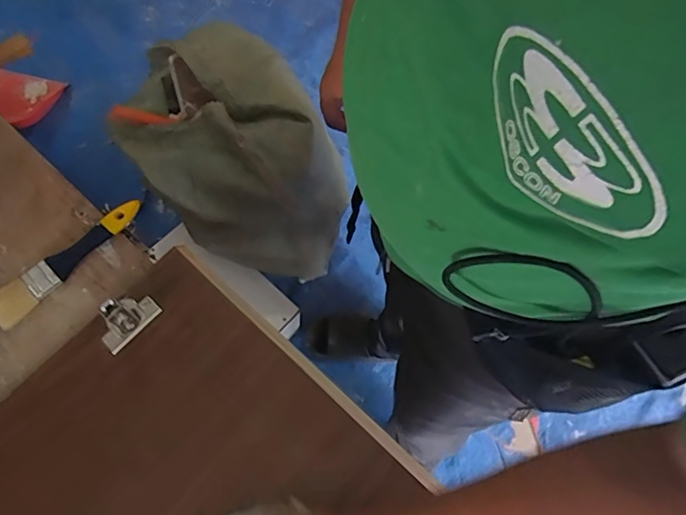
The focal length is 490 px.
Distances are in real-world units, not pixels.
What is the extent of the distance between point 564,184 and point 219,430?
36.6cm

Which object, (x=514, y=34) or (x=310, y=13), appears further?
(x=310, y=13)

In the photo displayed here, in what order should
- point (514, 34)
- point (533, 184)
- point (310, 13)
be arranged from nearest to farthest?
point (514, 34) < point (533, 184) < point (310, 13)

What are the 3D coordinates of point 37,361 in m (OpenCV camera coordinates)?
(-0.318, 0.109, 0.484)

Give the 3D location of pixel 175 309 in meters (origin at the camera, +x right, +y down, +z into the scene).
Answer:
(-0.173, 0.054, 0.490)

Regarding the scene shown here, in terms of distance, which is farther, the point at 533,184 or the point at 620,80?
the point at 533,184

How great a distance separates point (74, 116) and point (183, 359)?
1366mm

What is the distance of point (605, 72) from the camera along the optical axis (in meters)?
0.17

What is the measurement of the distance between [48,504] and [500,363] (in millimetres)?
434

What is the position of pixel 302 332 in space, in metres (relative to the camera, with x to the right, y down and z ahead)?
(-0.108, 0.187, 1.242)

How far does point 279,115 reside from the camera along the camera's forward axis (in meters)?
0.81

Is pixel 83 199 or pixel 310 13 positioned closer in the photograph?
pixel 83 199

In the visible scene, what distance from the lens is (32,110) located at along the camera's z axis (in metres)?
1.41

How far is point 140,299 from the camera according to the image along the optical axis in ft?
1.60

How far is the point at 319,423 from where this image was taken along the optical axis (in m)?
0.47

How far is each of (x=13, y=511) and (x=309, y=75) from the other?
5.016 ft

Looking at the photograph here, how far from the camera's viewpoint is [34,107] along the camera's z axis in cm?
141.8

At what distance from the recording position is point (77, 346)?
0.47 meters

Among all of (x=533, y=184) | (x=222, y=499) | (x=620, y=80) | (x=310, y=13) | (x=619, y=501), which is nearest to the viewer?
(x=620, y=80)

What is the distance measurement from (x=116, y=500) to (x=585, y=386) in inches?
17.04

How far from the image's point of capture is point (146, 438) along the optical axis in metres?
0.44

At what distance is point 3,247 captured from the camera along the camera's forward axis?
0.52 metres

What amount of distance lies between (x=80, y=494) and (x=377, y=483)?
0.858 ft
